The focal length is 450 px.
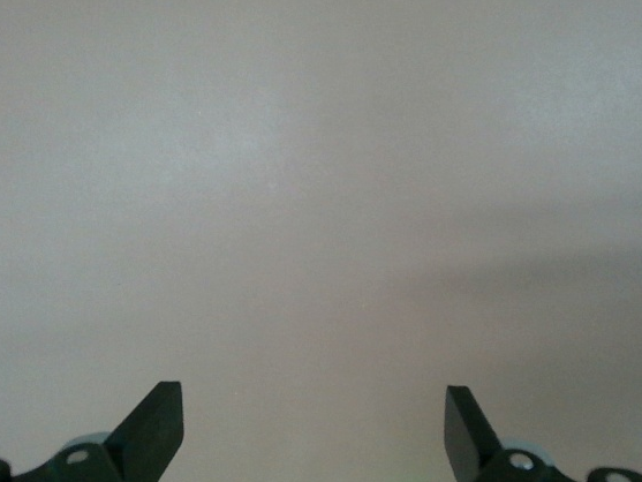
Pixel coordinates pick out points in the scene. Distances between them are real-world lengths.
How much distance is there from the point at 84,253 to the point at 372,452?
1.682 ft

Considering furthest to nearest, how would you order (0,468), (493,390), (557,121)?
(493,390) > (557,121) > (0,468)

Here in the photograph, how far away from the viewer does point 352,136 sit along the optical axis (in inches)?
23.66

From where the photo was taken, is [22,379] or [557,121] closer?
[557,121]

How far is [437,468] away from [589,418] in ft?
0.761

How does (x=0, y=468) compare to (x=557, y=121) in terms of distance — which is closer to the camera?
(x=0, y=468)

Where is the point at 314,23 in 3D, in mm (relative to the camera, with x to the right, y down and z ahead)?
(-9, -285, 586)

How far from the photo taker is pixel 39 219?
657 millimetres

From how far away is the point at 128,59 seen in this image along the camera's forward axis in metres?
0.615

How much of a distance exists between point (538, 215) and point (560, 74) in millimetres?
185

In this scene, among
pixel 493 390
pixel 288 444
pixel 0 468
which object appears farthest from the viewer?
pixel 288 444

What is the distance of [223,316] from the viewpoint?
2.137 ft

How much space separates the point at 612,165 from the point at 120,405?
2.566 ft

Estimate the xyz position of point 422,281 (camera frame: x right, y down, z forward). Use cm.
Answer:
(14.2, 5.7, 61.8)

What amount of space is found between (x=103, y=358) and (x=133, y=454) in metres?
0.632

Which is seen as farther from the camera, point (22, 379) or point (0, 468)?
point (22, 379)

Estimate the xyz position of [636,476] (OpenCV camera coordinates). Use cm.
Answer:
(6.9, 5.2, 9.3)

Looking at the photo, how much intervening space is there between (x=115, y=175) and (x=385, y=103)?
1.270 feet

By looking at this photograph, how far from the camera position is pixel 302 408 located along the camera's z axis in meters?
0.659

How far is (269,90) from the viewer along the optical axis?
60.3 centimetres

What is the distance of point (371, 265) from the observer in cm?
62.2

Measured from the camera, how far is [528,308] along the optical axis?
23.96 inches

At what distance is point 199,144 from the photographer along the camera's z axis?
24.46 inches
